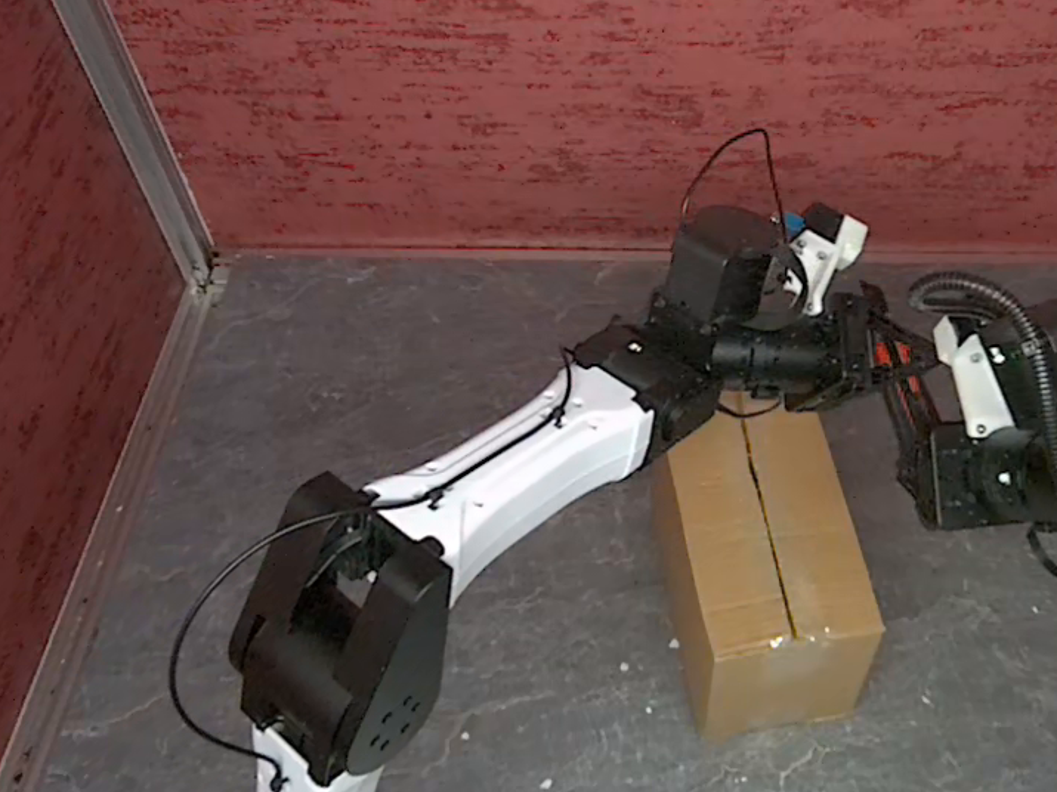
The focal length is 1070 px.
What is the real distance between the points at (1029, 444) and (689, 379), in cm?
20.4
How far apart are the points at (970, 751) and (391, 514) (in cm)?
57.8
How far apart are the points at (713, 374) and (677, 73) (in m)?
0.467
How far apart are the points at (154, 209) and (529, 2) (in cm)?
50.1
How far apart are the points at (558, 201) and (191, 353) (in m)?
0.435
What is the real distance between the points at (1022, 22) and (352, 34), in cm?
64.5
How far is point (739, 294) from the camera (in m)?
0.695
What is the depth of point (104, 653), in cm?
93.0
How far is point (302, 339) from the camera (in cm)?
115.0
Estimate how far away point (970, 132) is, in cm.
112.2
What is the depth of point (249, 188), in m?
1.198
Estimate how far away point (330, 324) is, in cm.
117.8
